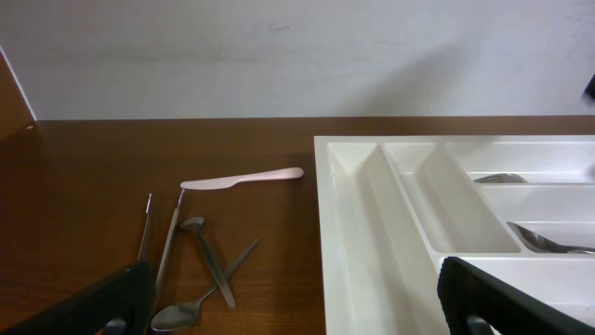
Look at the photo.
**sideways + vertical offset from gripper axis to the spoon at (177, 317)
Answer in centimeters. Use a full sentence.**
The sideways and vertical offset from the gripper's axis to the spoon at (177, 317) is 10.5 centimeters left and 15.7 centimeters down.

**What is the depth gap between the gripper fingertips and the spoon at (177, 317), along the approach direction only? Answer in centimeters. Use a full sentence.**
Along the gripper's pointing direction, the spoon at (177, 317) lies ahead of the fingertips by 10.4 centimeters.

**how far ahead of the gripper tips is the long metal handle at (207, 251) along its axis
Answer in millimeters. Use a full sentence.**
Depth-wise, along the approach, the long metal handle at (207, 251) lies in front of the fingers by 178 millimeters.

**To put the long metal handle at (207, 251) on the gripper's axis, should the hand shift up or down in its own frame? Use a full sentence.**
In the end effector's frame, the vertical direction toward the long metal handle at (207, 251) is down.

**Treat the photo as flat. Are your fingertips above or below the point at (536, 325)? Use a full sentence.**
In the photo, the fingertips are above the point at (536, 325).

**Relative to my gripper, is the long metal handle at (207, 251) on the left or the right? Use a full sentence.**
Compared with the jaws, the long metal handle at (207, 251) is off to the left.

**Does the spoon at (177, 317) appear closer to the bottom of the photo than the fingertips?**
Yes.

